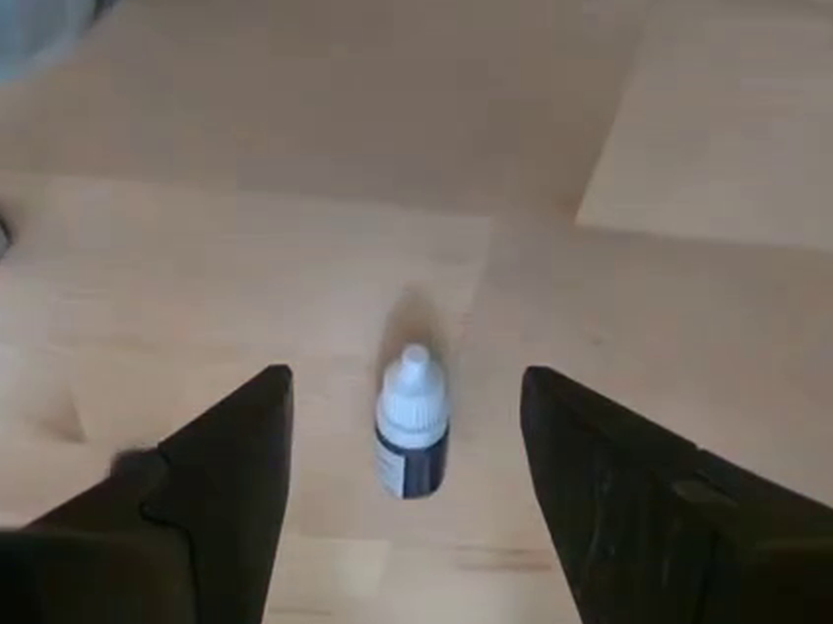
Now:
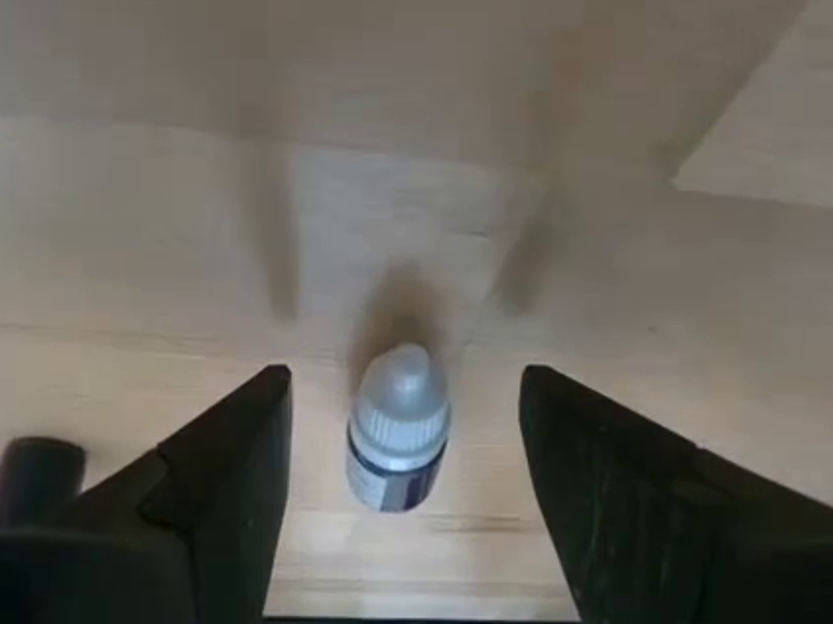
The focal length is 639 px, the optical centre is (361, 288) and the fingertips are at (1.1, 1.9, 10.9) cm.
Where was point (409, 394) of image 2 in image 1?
[414, 379]
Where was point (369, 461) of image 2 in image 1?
[388, 441]
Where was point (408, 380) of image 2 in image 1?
[413, 368]
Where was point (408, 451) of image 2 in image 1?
[418, 428]
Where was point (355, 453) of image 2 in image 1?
[379, 439]
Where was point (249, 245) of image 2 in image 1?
[299, 274]
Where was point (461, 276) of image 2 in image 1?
[450, 297]
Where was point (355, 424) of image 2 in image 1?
[379, 415]
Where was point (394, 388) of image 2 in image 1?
[405, 375]
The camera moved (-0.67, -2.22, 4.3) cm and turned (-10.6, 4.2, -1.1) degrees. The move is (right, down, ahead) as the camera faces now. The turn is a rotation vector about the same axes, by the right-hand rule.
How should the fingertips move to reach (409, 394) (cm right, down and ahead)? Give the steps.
In image 1: (414, 379)
Lens distortion: small
With the camera's turn undone = (414, 379) rotated by (10.6, -4.2, 1.1) degrees = (366, 261)
Parallax in y = 261 - 394 = -133 px
Pixels from centre = 261 - 288 = -27 px
Depth = (focal length · move down - pixels from centre · move ahead) / parallax = (639 · (-2.22) - (-27) · 4.3) / (-133) = (-1418.58 - (-116.1)) / (-133) = -1302.48 / (-133) = 9.8 cm
Right of the camera = (x - centre x) · depth / focal length = (409 - 361) · 9.8 / 639 = 0.7 cm
Down from the camera = (y - centre y) · depth / focal length = (394 - 288) · 9.8 / 639 = 1.6 cm
From the fingertips = (right, down, depth) - fingertips = (0.7, 1.6, 9.8) - (1.1, 1.9, 10.9) = (-0.4, -0.3, -1.1) cm
Between the fingers? yes
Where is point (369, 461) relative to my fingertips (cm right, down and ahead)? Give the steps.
In image 1: (388, 441)
Lens distortion: small
With the camera's turn undone = (388, 441) rotated by (10.6, -4.2, 1.1) degrees = (339, 320)
Parallax in y = 320 - 461 = -141 px
Pixels from centre = 320 - 288 = 32 px
Depth = (focal length · move down - pixels from centre · move ahead) / parallax = (639 · (-2.22) - 32 · 4.3) / (-141) = (-1418.58 - 137.6) / (-141) = -1556.18 / (-141) = 11.0 cm
Right of the camera = (x - centre x) · depth / focal length = (369 - 361) · 11.0 / 639 = 0.1 cm
Down from the camera = (y - centre y) · depth / focal length = (461 - 288) · 11.0 / 639 = 3.0 cm
From the fingertips = (right, down, depth) - fingertips = (0.1, 3.0, 11.0) - (1.1, 1.9, 10.9) = (-1.0, 1.1, 0.1) cm
Between the fingers? maybe
